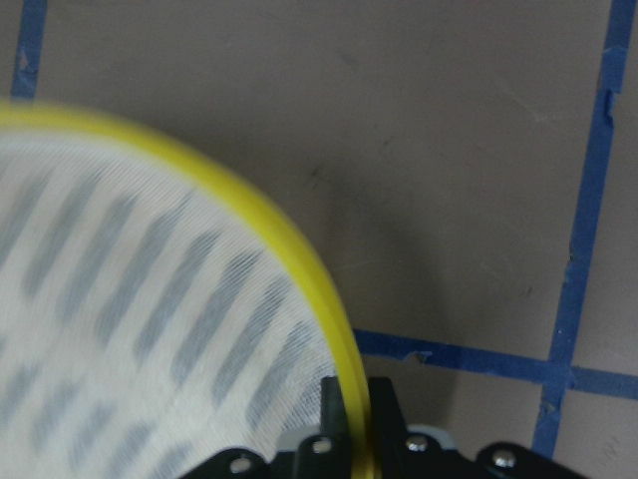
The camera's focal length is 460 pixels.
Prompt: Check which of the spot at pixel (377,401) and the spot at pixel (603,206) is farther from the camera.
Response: the spot at pixel (603,206)

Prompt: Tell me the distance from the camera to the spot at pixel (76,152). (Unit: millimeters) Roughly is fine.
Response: The spot at pixel (76,152) sits about 165 mm away.

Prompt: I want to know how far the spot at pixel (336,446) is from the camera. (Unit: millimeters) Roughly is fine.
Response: Somewhere near 113 mm.

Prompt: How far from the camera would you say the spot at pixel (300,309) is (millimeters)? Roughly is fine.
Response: It's roughly 160 mm from the lens.

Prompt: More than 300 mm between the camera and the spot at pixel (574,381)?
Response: no

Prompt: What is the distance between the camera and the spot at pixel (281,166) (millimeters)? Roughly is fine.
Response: The spot at pixel (281,166) sits about 189 mm away.

